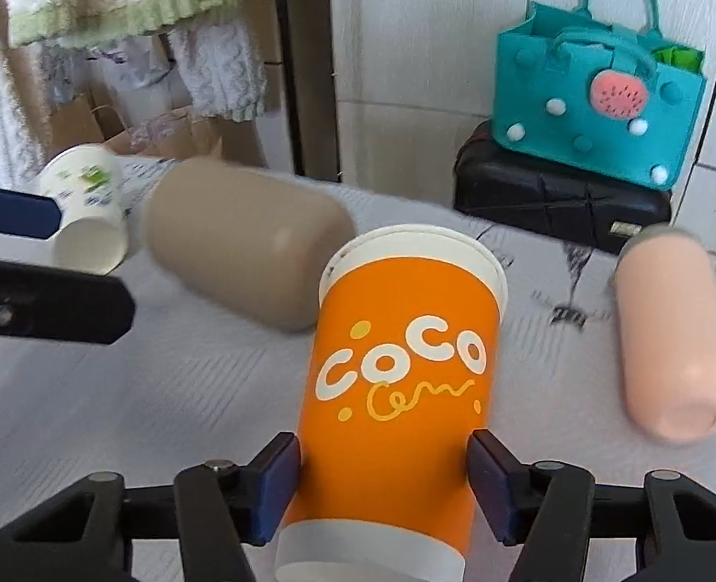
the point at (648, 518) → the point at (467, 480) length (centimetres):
6
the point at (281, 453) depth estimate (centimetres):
12
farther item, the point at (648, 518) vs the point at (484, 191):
point at (484, 191)
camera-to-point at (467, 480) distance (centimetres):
13
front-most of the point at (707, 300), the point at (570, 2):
point at (707, 300)
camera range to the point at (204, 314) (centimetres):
31
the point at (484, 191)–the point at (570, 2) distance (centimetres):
37
